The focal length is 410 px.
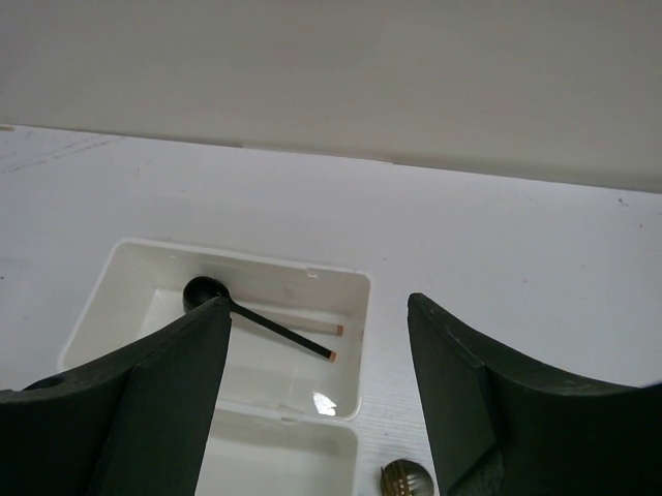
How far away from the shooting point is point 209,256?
41.4 cm

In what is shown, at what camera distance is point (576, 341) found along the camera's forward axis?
465mm

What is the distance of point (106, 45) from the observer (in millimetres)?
485

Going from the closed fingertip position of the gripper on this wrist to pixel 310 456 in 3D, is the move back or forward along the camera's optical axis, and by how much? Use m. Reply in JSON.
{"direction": "forward", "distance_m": 0.248}

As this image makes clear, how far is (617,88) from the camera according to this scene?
46.1cm

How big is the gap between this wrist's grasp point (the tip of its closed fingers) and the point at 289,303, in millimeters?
330

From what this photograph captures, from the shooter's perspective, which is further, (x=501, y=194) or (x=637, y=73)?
(x=501, y=194)

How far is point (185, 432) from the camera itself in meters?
0.10

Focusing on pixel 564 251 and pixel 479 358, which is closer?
pixel 479 358

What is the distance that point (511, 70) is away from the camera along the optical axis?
1.497 ft

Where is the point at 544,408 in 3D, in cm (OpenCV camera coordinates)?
(2.7, 2.0, 5.3)

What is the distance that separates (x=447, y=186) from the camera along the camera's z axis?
1.901 ft

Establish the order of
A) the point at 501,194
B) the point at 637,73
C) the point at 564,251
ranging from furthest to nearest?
the point at 501,194 → the point at 564,251 → the point at 637,73

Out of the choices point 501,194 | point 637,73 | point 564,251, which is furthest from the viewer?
point 501,194

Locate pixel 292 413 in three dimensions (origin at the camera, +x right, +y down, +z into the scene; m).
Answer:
(-0.033, 0.133, 0.332)

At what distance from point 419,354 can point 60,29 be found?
0.57 metres

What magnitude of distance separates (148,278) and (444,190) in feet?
1.32

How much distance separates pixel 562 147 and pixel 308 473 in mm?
510

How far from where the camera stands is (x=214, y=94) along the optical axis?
0.53m

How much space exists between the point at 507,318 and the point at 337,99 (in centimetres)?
33.9

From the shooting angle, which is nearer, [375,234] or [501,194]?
[375,234]

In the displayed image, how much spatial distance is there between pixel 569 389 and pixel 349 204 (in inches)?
19.93

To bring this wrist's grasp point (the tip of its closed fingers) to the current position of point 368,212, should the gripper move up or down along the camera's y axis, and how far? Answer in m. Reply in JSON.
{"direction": "up", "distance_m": 0.072}

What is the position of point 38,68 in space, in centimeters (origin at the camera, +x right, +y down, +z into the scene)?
(-38.3, -23.7, 52.6)

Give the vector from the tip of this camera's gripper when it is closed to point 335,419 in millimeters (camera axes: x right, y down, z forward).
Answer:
(7, 118, 184)

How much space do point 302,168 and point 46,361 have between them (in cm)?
39.1

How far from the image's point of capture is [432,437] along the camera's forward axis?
114 millimetres
